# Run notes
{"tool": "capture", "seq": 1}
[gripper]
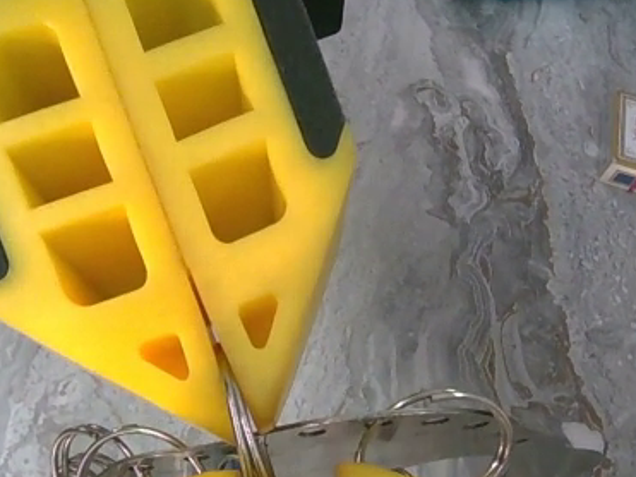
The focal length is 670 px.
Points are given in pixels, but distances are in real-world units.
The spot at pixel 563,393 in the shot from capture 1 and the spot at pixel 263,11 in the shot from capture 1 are 27.9 cm apart.
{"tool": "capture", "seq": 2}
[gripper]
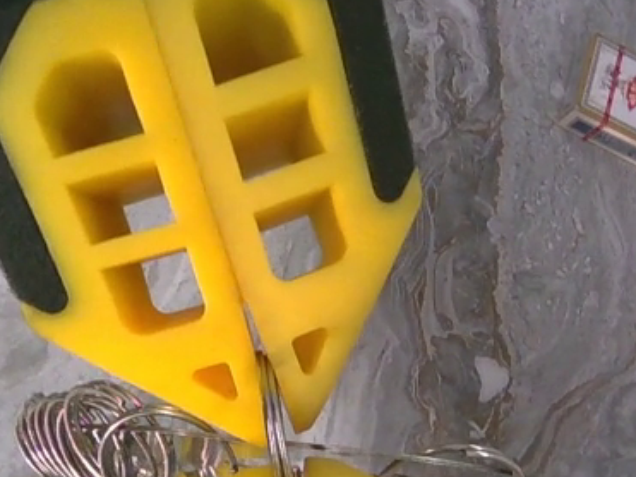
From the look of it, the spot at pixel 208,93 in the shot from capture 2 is 7.4 cm from the camera.
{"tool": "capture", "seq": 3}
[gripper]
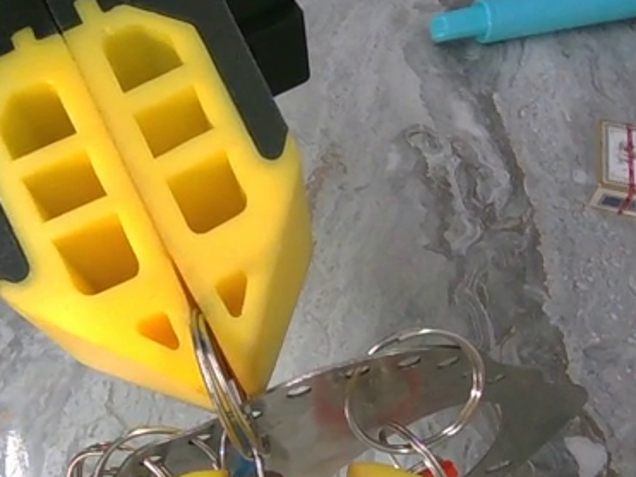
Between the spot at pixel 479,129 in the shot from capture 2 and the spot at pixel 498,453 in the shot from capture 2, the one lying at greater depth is the spot at pixel 479,129 in the shot from capture 2.
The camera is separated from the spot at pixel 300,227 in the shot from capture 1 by 8.5 cm.
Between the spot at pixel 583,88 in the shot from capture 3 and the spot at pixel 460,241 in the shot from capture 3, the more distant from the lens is the spot at pixel 583,88 in the shot from capture 3.
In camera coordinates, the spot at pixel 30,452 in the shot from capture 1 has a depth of 26.9 cm.
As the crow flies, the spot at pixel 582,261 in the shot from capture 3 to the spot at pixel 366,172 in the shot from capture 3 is 13.4 cm.
